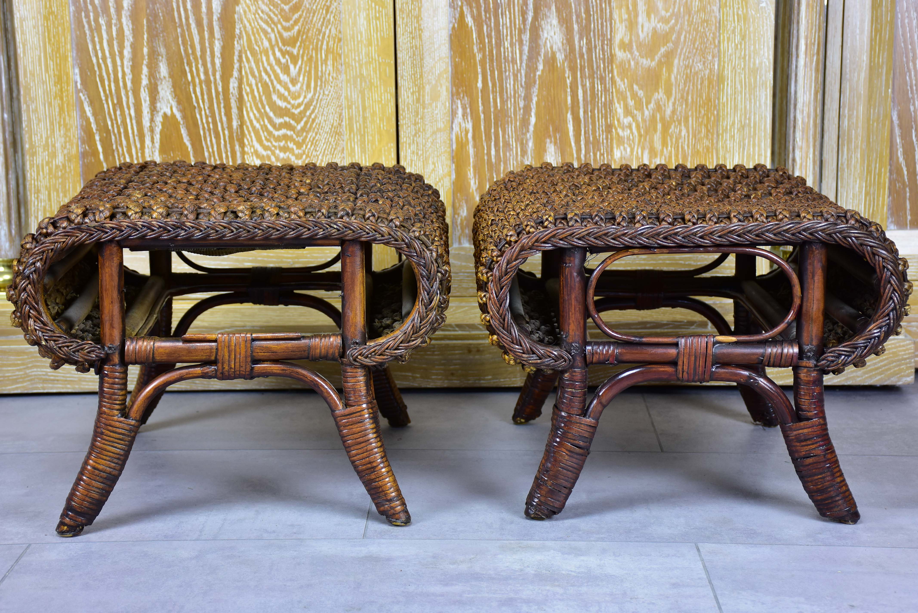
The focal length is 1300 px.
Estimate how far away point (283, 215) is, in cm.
152.2
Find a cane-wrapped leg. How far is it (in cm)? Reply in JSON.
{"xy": [812, 403], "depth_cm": 157.6}
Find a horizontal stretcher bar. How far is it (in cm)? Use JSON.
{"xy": [210, 347], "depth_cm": 156.0}
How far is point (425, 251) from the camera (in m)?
1.53
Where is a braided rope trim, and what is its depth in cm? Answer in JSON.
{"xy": [228, 233], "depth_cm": 150.2}
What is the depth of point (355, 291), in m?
1.55
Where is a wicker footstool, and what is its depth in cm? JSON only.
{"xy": [231, 220], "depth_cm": 150.4}
